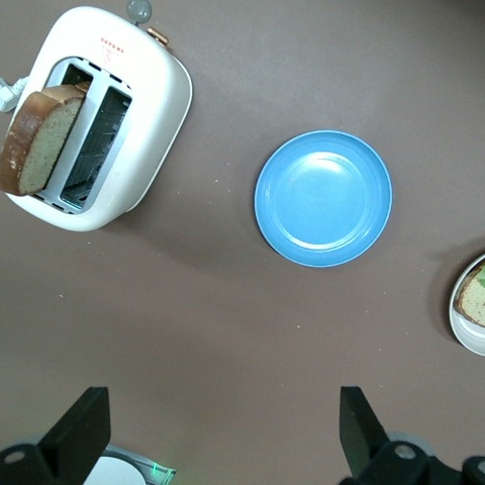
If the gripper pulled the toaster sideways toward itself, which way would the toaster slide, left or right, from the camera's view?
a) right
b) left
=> a) right
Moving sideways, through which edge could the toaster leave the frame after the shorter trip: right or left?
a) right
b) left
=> b) left
